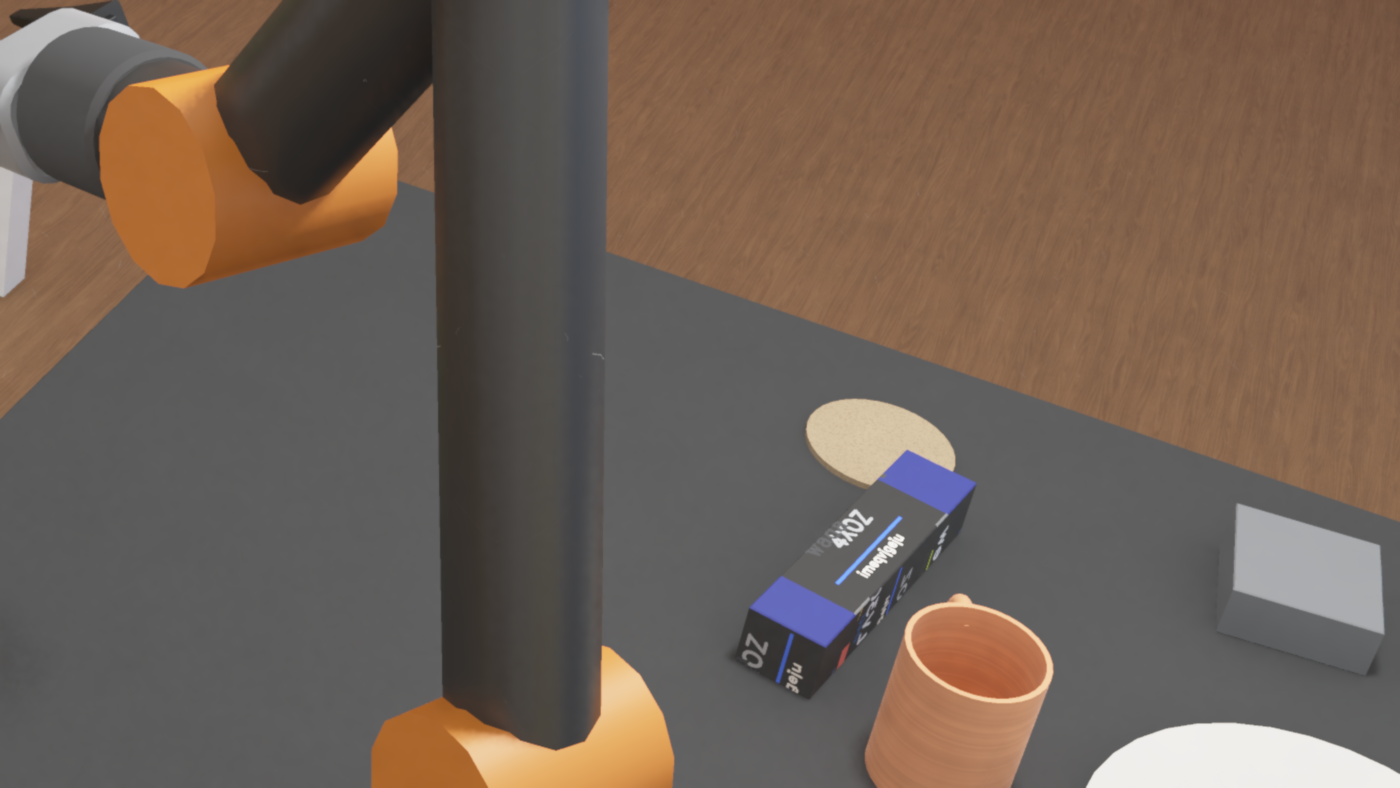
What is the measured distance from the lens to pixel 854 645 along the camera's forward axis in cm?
140.8

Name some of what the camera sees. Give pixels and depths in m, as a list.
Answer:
- coaster [871, 439]: 1.584 m
- mug [952, 721]: 1.277 m

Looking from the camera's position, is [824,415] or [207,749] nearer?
[207,749]

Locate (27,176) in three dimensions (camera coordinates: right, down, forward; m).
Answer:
(-0.313, -0.101, 1.196)

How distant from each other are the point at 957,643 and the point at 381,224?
40.3 centimetres

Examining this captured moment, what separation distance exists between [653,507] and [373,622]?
206 millimetres

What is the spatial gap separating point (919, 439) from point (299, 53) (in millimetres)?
675

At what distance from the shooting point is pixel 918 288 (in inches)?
140.11

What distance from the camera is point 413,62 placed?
3.269 ft

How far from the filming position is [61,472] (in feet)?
4.57

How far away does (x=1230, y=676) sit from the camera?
1468mm

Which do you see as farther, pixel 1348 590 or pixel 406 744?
pixel 1348 590

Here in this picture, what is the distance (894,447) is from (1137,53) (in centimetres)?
293.7

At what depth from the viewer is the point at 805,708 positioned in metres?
1.36

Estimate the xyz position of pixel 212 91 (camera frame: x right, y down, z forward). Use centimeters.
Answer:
(-20.3, -12.6, 107.0)

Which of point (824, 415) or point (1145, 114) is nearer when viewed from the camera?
point (824, 415)

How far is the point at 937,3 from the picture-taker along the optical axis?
437.8cm

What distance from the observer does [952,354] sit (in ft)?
11.26
